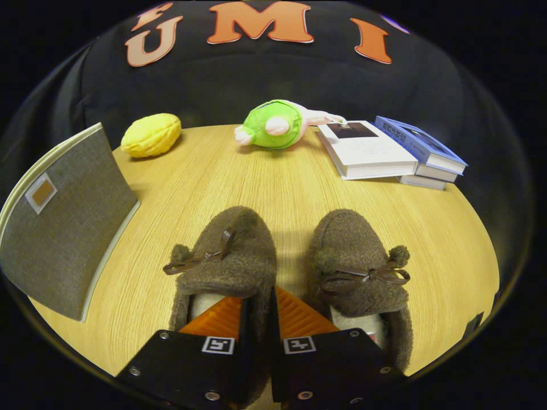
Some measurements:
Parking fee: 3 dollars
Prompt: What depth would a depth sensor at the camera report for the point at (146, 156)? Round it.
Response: 16in

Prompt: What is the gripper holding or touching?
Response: The gripper's fingers are at the openings of a pair of brown fuzzy slippers and seem to be touching them.

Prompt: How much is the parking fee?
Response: The parking fee is 3 dollars.

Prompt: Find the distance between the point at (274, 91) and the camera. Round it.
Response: 21in

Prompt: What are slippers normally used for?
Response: Keeping feet warm indoors

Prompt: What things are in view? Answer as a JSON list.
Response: ["pair of brown slippers", "yellow lemon-shaped object", "green and pink plush toy", "stack of books", "grey fabric-covered panel", "orange letters", "wooden table", "gripper"]

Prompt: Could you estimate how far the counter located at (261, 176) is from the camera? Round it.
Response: 13in

